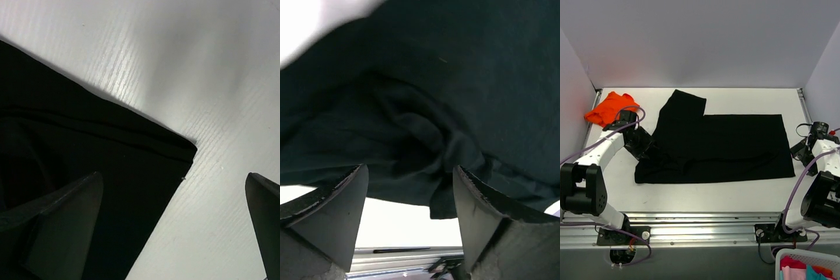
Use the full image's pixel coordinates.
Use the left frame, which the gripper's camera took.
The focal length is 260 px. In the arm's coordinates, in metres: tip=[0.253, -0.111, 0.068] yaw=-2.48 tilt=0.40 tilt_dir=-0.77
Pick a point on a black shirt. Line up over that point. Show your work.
Black shirt: at (46, 136)
Going straight down, the gripper lands at: (175, 128)
Gap right in the picture ≈ -0.109 m
Gap up in the picture ≈ -0.009 m
Picture right, in the arm's axes = (cos(yaw), sin(yaw)) = (cos(-2.48), sin(-2.48)) = (-0.789, -0.614)
Picture up, in the arm's axes = (-sin(yaw), cos(yaw)) = (0.614, -0.789)
Move = gap right · picture right + gap up · picture up = -0.109 · (-0.789, -0.614) + (-0.009) · (0.614, -0.789) = (0.080, 0.074) m
New position = tip + move = (0.253, -0.111) + (0.080, 0.074) = (0.333, -0.037) m
Distance to move = √(0.080² + 0.074²) = 0.109 m
Already lined up (within 0.02 m)? 0.109 ≥ 0.02, so no
